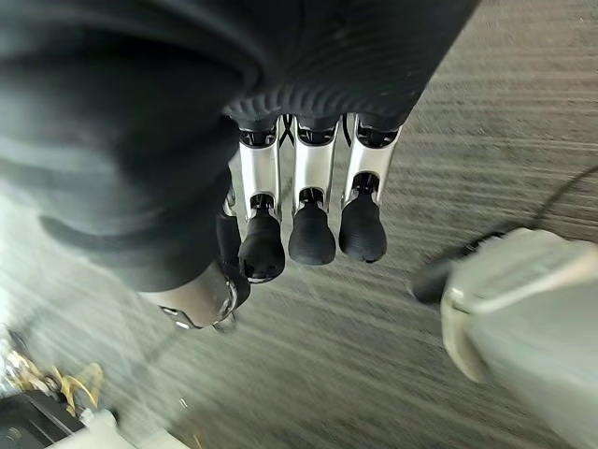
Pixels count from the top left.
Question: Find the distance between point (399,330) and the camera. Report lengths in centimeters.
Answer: 54.2 cm, roughly.

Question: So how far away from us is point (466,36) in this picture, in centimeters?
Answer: Somewhere near 49.6 cm.

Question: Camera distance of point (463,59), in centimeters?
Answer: Somewhere near 49.8 cm.

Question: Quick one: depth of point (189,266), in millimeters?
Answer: I'd say 68 mm.

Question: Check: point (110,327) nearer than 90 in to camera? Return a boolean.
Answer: true

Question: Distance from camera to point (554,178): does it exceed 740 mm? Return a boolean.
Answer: false

